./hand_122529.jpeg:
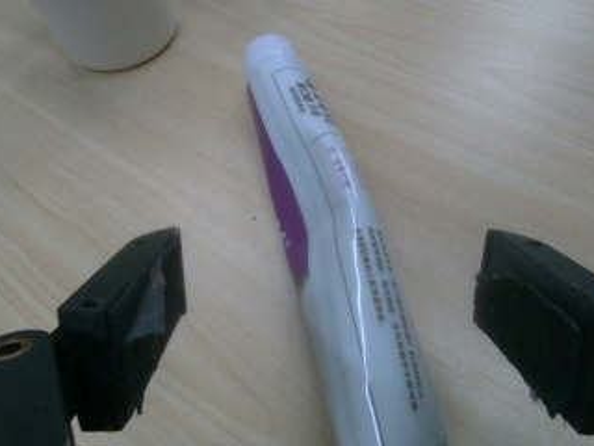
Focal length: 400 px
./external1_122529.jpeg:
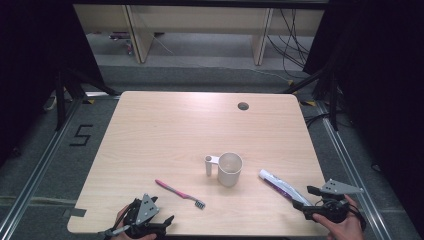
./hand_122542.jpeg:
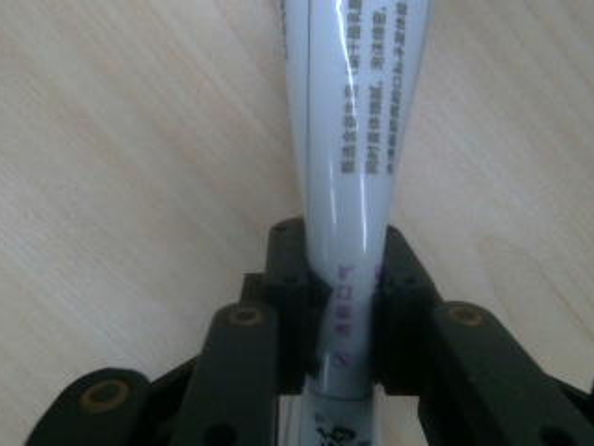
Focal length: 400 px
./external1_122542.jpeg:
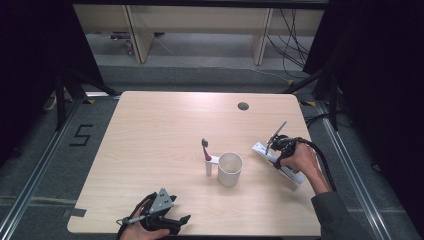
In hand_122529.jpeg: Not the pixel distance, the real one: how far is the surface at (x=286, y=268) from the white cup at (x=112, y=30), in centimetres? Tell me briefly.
About 16.4 centimetres apart.

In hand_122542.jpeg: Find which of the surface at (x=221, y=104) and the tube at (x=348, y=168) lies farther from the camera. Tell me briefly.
The surface at (x=221, y=104) is further.

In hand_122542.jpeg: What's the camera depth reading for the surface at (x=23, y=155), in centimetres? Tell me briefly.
Roughly 12.0 centimetres.

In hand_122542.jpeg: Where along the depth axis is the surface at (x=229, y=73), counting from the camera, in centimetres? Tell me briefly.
I'd estimate 11.8 centimetres.

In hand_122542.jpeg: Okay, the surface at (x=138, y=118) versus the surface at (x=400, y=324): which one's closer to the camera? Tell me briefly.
The surface at (x=400, y=324), it seems.

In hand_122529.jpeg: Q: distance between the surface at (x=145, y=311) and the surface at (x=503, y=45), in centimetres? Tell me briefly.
Estimated: 22.4 centimetres.

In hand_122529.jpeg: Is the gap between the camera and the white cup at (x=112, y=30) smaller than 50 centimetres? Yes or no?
Yes.

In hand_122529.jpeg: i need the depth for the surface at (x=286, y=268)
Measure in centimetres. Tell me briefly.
15.5 centimetres.

